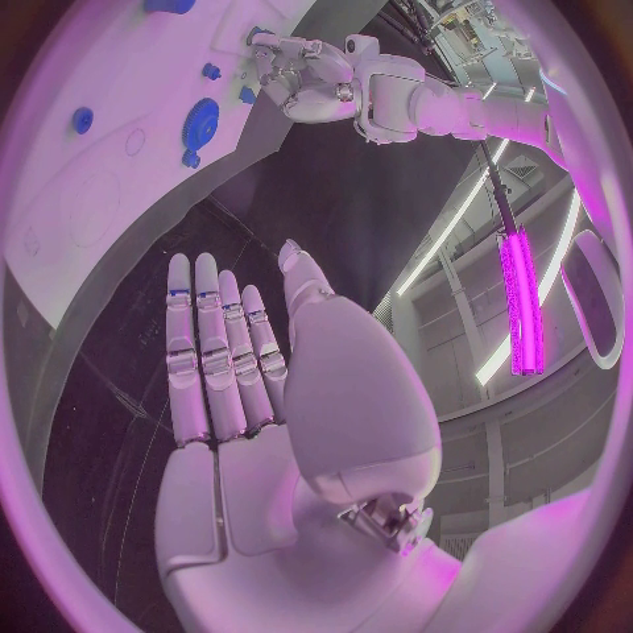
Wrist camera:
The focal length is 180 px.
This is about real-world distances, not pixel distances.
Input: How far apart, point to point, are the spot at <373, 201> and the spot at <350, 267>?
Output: Straight line: 401 mm.
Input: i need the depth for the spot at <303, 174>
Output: About 868 mm.
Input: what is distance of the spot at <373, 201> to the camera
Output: About 1009 mm.
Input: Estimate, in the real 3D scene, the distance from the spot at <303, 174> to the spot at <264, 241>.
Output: About 392 mm apart.
